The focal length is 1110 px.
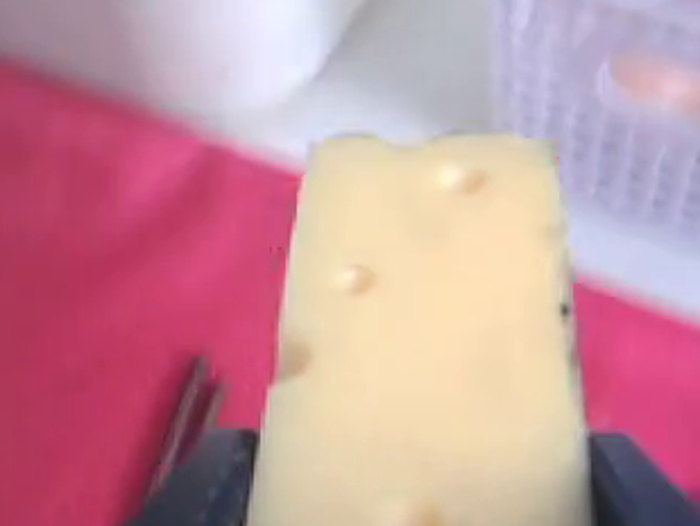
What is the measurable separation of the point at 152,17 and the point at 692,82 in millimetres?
157

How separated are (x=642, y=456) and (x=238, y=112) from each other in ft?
0.91

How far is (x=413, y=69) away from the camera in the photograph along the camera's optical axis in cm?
38.3

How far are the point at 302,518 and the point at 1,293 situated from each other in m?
0.26

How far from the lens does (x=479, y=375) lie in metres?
0.11

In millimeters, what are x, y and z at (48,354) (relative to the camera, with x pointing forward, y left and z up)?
(324, 85, -26)

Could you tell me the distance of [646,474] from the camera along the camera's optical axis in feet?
0.34

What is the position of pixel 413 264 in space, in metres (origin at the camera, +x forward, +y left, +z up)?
(0.121, -0.007, 0.000)

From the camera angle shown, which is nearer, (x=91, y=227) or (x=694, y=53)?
(x=694, y=53)

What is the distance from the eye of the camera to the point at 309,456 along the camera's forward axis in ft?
0.35

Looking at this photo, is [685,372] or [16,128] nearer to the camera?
[685,372]

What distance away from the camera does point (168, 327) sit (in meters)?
0.33

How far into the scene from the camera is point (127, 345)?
32.3 centimetres

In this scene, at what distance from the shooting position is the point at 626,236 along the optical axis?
0.34 meters

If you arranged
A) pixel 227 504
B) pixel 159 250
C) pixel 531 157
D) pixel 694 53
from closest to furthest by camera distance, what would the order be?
pixel 227 504, pixel 531 157, pixel 694 53, pixel 159 250

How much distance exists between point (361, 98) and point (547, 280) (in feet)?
0.87

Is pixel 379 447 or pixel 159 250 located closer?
pixel 379 447

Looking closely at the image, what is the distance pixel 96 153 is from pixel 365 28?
0.10 m

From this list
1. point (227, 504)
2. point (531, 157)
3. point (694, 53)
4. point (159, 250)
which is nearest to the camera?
point (227, 504)

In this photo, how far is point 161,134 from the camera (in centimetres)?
36.0

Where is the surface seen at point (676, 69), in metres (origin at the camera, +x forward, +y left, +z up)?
(0.284, -0.085, 0.050)

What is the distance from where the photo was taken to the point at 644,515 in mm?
96

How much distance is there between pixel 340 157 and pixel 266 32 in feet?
0.72
